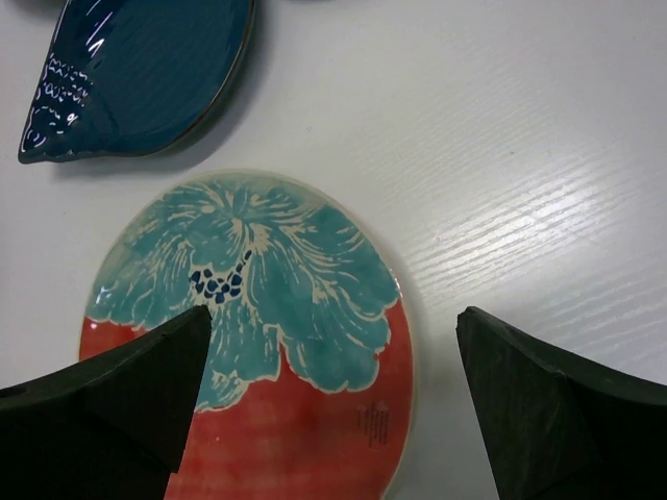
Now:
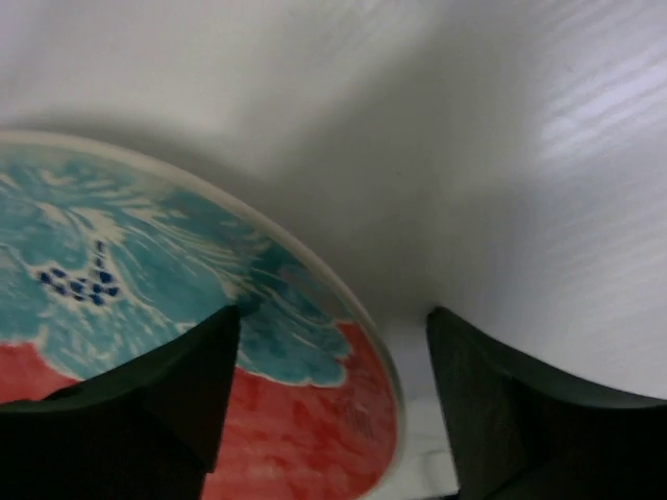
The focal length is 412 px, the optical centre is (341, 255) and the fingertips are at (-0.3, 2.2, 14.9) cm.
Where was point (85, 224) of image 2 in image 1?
[250, 236]
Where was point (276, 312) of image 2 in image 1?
[341, 314]
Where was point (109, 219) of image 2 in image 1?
[267, 233]
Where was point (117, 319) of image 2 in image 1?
[223, 316]
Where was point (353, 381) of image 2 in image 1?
[382, 377]
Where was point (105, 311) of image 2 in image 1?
[219, 309]
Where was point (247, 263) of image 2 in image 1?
[338, 267]
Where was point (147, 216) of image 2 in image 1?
[292, 231]
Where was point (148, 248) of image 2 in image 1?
[277, 258]
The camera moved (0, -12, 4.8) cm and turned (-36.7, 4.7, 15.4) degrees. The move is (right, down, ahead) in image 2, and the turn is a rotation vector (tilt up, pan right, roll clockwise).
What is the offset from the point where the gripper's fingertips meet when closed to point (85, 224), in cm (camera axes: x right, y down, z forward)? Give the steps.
Same point in image 1: (250, 236)
Lens distortion: small
With the camera's turn undone = (250, 236) rotated by (36.7, -4.7, -15.4) degrees = (138, -40)
Parallax in y = -40 - 224 = -264 px
Pixels from centre = -40 - 255 = -295 px
Depth = (focal length * move down - pixels from centre * move ahead) / parallax = (412 * (-12) - (-295) * 4.8) / (-264) = (-4944 - (-1416)) / (-264) = -3528 / (-264) = 13.4 cm
Right of the camera = (x - centre x) * depth / focal length = (85 - 341) * 13.4 / 412 = -8.3 cm
Down from the camera = (y - centre y) * depth / focal length = (224 - 255) * 13.4 / 412 = -1.0 cm
From the fingertips = (right, down, depth) - fingertips = (-8.3, -1.0, 13.4) - (-0.3, 2.2, 14.9) = (-8.0, -3.2, -1.5) cm
Would closing now pinch that exact spot? no
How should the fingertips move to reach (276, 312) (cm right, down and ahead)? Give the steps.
Same point in image 1: (341, 314)
Lens distortion: small
With the camera's turn undone = (341, 314) rotated by (36.7, -4.7, -15.4) degrees = (282, 37)
Parallax in y = 37 - 312 = -275 px
Pixels from centre = 37 - 255 = -218 px
Depth = (focal length * move down - pixels from centre * move ahead) / parallax = (412 * (-12) - (-218) * 4.8) / (-275) = (-4944 - (-1046.4)) / (-275) = -3897.6 / (-275) = 14.2 cm
Right of the camera = (x - centre x) * depth / focal length = (276 - 341) * 14.2 / 412 = -2.2 cm
Down from the camera = (y - centre y) * depth / focal length = (312 - 255) * 14.2 / 412 = 2.0 cm
From the fingertips = (right, down, depth) - fingertips = (-2.2, 2.0, 14.2) - (-0.3, 2.2, 14.9) = (-1.9, -0.2, -0.7) cm
Would closing now pinch that exact spot? yes
